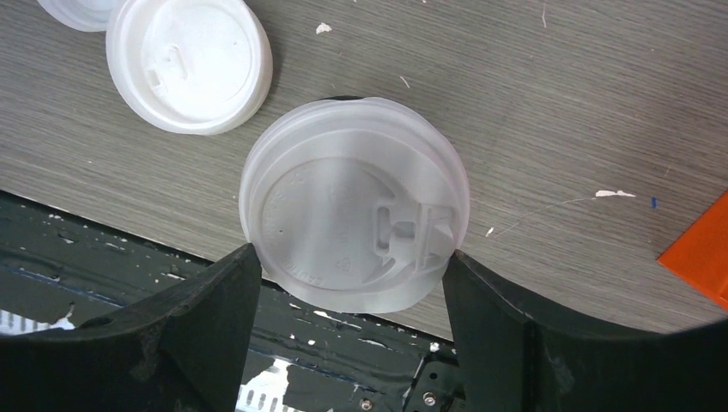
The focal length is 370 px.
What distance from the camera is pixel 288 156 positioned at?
0.404 feet

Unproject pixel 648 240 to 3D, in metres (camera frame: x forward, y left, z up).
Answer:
(0.268, -0.211, -0.022)

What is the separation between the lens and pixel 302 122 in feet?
0.41

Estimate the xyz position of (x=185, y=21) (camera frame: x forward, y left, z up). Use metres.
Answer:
(0.217, 0.103, 0.112)

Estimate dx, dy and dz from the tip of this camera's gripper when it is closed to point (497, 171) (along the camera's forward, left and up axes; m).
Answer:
(0.113, -0.101, 0.046)

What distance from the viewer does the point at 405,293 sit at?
142 mm

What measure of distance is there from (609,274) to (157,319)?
30.6 cm

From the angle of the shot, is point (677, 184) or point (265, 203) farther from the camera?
point (677, 184)

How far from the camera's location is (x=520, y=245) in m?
0.28

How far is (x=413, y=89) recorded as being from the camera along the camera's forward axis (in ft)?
0.83

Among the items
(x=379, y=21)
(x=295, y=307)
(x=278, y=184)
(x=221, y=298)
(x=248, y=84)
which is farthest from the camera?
(x=295, y=307)

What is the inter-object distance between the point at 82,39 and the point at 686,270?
0.45 meters

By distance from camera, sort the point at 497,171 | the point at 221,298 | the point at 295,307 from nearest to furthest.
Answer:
1. the point at 221,298
2. the point at 497,171
3. the point at 295,307

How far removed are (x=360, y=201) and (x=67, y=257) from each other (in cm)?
30.3

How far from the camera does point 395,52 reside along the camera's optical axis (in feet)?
0.81

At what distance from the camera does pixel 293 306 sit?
0.992 ft

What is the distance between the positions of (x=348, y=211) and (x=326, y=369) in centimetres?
22.9

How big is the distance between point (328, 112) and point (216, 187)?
18.5cm

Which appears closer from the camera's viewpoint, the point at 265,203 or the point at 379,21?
the point at 265,203

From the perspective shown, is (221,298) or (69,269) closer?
(221,298)

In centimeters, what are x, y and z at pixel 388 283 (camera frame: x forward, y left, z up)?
(14.1, -1.1, -2.8)

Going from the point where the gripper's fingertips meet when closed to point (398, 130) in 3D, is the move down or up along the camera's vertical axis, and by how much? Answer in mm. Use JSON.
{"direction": "up", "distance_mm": 44}

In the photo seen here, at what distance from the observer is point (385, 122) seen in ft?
0.40

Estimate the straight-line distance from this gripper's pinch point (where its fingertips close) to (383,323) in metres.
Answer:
0.17

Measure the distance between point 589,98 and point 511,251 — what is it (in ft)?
0.38

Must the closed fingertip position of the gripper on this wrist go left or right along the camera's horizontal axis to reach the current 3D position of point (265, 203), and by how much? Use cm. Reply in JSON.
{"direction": "left", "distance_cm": 3.0}

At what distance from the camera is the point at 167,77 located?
0.733ft
